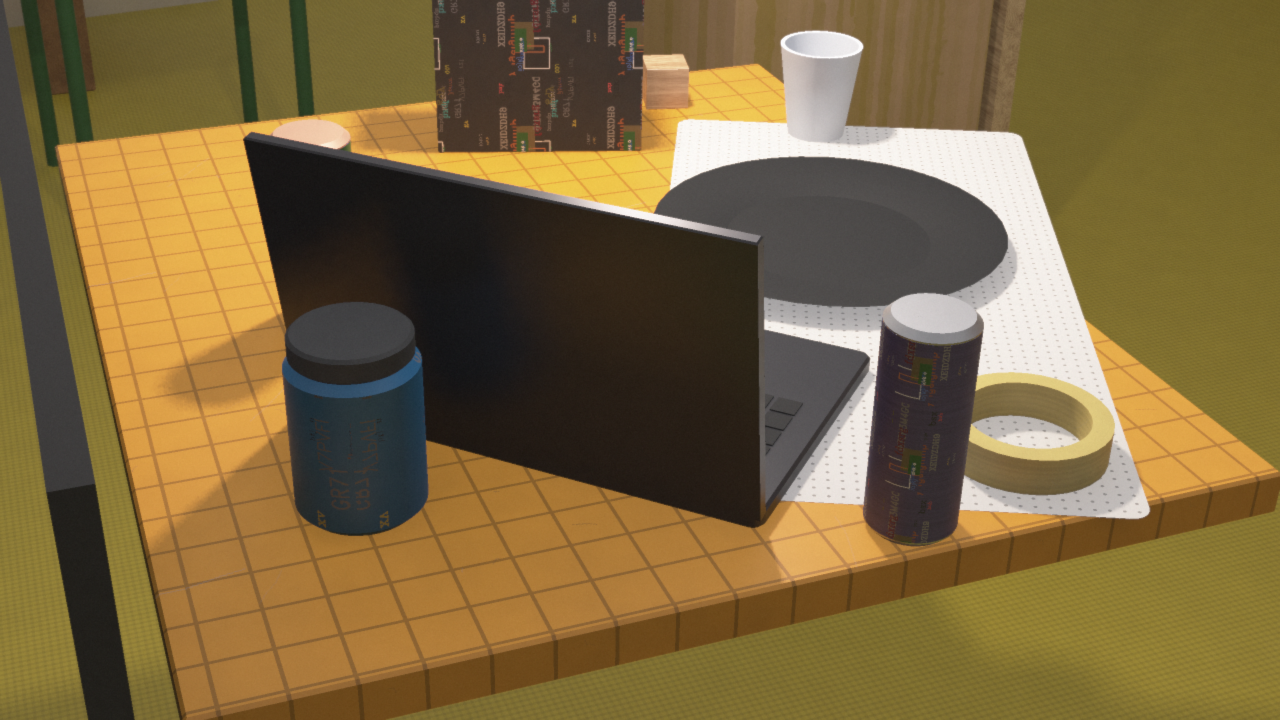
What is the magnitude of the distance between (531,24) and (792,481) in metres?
0.537

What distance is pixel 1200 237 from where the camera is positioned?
3018mm

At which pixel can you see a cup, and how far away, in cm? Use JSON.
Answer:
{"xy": [819, 83], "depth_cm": 141.6}

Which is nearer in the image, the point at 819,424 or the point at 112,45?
the point at 819,424

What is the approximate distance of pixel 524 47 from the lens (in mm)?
1374

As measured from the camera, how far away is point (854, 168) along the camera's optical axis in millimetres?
1369

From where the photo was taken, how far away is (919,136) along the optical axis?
1.465 m

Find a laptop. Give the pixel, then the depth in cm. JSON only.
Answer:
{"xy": [563, 326], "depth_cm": 91.7}

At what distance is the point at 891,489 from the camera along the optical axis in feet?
3.029

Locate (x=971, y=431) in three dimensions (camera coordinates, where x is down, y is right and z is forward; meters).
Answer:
(0.042, 0.195, 1.001)

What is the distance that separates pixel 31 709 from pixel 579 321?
1239mm

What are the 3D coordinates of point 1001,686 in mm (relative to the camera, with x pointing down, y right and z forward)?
(374, 414, 1951)

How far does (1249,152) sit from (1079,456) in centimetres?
261.3

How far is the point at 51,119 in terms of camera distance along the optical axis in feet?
10.355

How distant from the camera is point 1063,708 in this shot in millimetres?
1920

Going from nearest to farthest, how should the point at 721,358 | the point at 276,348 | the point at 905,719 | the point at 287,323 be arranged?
1. the point at 721,358
2. the point at 287,323
3. the point at 276,348
4. the point at 905,719

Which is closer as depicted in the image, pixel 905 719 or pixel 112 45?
pixel 905 719

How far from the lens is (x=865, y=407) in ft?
3.507

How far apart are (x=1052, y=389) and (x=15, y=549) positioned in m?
1.530
